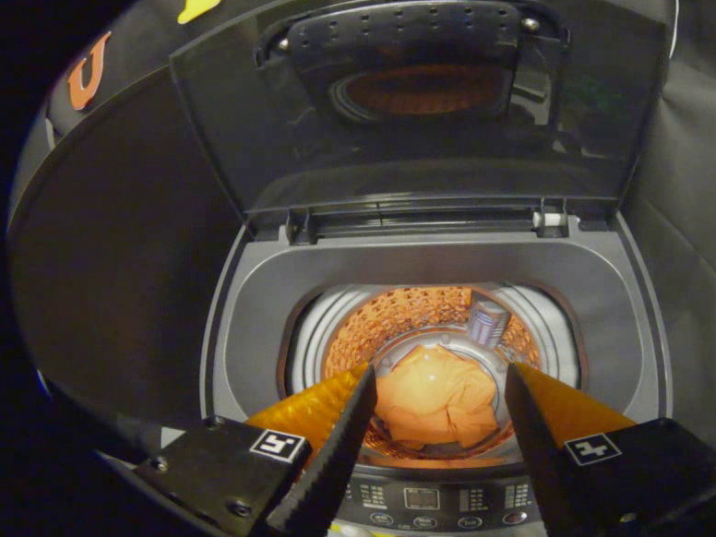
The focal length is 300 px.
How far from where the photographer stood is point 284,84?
0.531ft

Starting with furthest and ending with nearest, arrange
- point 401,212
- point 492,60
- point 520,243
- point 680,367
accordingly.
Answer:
point 680,367, point 401,212, point 520,243, point 492,60

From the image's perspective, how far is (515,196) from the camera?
0.196 m

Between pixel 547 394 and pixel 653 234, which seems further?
pixel 653 234

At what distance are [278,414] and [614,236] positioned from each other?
0.871 feet

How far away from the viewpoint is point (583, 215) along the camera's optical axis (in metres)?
0.186

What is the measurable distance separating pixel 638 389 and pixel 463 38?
11.43 inches

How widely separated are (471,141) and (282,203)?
0.549ft

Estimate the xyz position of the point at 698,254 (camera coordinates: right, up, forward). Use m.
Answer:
(0.597, 0.017, 0.260)

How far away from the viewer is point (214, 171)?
0.236 m

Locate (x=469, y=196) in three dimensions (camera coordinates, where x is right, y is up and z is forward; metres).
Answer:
(0.082, 0.063, 0.208)

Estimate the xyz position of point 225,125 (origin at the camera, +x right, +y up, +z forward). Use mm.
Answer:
(-120, 125, 196)

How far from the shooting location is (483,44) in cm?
11.1

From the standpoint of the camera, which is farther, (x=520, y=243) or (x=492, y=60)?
(x=520, y=243)

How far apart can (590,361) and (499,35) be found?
0.912 feet

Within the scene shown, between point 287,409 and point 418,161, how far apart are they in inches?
7.57

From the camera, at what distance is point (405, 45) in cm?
12.5

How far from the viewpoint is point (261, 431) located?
82 millimetres

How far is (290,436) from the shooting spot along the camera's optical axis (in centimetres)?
8.1

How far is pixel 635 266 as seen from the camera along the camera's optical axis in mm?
153

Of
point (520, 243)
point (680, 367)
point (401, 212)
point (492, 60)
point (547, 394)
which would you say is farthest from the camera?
point (680, 367)

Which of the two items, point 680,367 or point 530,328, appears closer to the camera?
point 530,328

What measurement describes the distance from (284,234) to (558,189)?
9.35 inches
